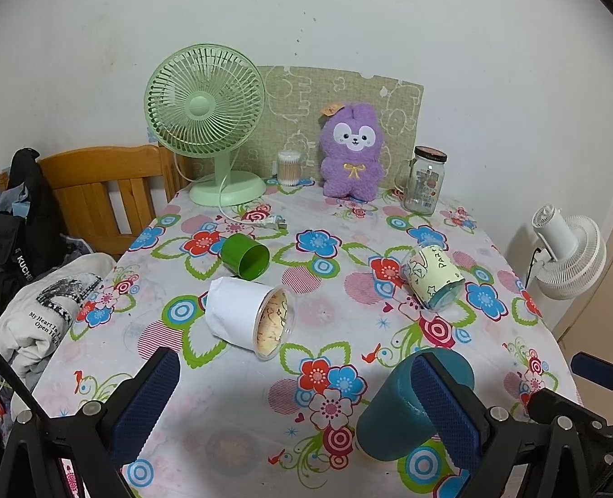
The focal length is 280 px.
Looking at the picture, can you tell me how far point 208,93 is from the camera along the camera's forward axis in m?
0.389

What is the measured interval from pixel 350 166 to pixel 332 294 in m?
0.323

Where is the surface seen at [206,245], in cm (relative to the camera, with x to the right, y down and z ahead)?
(-16.3, -0.7, 43.5)

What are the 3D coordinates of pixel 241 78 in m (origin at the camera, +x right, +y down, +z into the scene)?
(-0.104, -0.290, 0.396)

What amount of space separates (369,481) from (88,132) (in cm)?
98.8

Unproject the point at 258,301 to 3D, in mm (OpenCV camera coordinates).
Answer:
(-43, 47, 247)

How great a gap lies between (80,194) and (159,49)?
518mm

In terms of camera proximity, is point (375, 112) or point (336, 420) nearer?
point (336, 420)

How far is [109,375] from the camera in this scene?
22.4 cm

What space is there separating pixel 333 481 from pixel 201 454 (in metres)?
0.116

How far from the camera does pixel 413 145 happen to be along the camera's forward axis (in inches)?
25.18

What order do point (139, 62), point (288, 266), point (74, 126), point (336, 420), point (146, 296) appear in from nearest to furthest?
point (336, 420)
point (146, 296)
point (288, 266)
point (139, 62)
point (74, 126)

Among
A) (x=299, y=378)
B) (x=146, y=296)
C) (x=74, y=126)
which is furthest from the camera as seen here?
(x=74, y=126)

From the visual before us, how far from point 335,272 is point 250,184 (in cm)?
31.5

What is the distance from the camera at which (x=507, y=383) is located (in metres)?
0.243

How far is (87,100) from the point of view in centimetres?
53.3

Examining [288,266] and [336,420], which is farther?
[288,266]

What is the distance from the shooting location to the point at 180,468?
162 millimetres

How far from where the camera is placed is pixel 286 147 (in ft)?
2.161

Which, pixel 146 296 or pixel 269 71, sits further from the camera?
pixel 269 71

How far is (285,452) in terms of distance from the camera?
19.0cm

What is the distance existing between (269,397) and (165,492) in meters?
0.139

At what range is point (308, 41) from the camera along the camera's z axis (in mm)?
508
